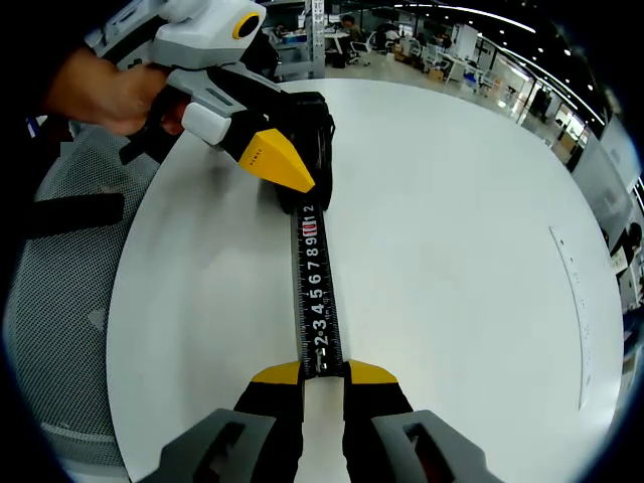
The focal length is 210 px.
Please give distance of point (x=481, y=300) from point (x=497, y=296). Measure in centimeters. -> 2.3 cm
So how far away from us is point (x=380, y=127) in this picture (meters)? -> 0.249 m
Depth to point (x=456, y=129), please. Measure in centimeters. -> 27.4 cm
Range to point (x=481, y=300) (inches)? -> 5.7 in
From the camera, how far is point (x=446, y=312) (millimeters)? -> 142 mm
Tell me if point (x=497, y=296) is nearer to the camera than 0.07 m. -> no
